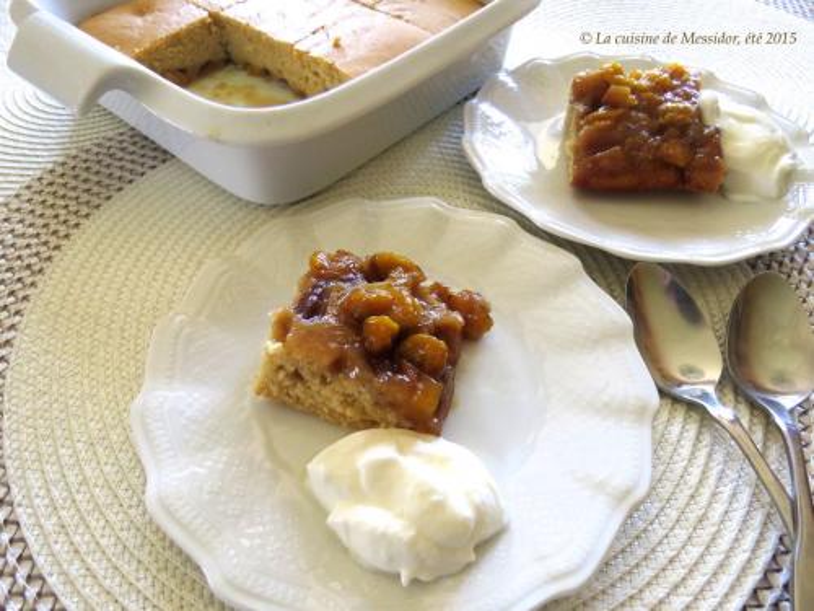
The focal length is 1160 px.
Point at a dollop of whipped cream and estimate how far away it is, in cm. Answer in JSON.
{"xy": [406, 501], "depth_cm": 41.2}
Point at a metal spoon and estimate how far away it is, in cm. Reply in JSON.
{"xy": [689, 360], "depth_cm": 48.9}
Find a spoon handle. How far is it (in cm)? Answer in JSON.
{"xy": [749, 453], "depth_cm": 45.3}
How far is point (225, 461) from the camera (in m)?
0.438
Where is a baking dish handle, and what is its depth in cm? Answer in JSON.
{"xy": [69, 62], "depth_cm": 50.3}
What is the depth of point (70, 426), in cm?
46.0
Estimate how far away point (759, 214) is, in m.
0.545
